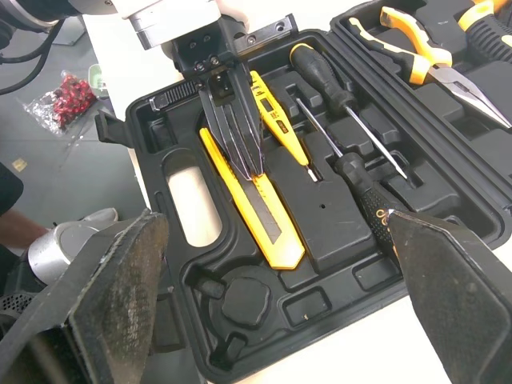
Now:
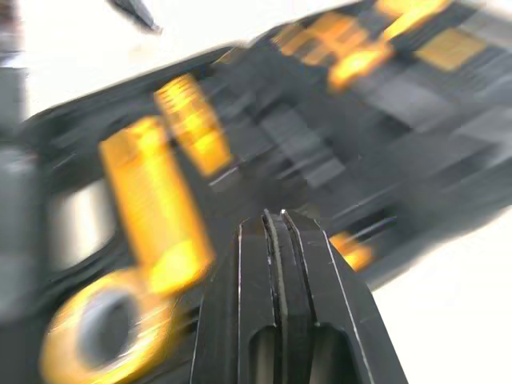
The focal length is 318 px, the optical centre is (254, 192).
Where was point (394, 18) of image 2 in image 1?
out of view
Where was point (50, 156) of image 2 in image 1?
[152, 144]
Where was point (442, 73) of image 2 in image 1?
out of view
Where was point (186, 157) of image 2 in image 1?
[276, 148]
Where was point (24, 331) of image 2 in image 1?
[178, 295]
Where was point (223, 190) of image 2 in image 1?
[316, 181]
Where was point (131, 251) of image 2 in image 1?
[245, 233]
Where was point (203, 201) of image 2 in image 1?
[299, 190]
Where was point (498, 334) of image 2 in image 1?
out of view
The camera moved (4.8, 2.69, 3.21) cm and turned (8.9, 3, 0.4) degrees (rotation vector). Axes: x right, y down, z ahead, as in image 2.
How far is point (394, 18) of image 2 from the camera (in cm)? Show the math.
Same point in image 1: out of view, so can't triangulate
Depth by eye ~ 26.0 cm
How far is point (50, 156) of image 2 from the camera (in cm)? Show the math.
Same point in image 1: (152, 144)
Lens distortion: small
With the camera's turn undone = (152, 144) rotated by (-8.9, -3, -0.4) degrees = (134, 194)
Shift in x = 134 - 50 = 84 px
Pixels from centre = 134 - 254 = -120 px
Depth = (focal length * move right - pixels from centre * move ahead) / shift = (318 * 4.8 - (-120) * 3.21) / 84 = (1526.4 - (-385.2)) / 84 = 1911.6 / 84 = 22.8 cm
